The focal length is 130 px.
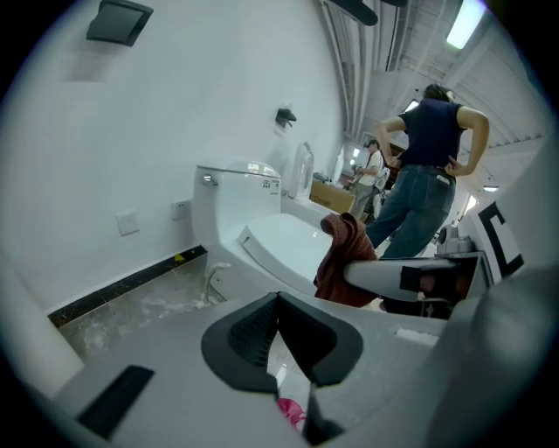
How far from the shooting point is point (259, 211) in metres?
0.588

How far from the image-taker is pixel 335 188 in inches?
62.45

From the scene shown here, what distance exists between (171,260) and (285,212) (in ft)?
3.150

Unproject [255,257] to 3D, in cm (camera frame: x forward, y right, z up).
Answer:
(36.8, -6.5, -9.3)

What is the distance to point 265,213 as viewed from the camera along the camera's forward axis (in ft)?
2.057

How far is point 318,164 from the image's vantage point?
236.6 centimetres

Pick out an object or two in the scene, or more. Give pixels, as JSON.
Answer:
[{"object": "dark skirting strip", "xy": [131, 283]}]

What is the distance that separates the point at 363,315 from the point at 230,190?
44.7 cm

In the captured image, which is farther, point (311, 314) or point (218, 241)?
point (218, 241)

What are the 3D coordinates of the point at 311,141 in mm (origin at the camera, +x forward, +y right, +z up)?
(1637, 465, 1171)

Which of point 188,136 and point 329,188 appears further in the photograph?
point 329,188

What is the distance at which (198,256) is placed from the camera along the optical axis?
79.1 cm

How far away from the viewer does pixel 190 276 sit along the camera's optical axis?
650mm

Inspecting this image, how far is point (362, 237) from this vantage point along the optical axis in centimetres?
12.1

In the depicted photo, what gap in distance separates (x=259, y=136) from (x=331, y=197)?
3.879 feet

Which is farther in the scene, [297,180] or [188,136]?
[297,180]

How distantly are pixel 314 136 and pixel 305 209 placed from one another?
1307mm
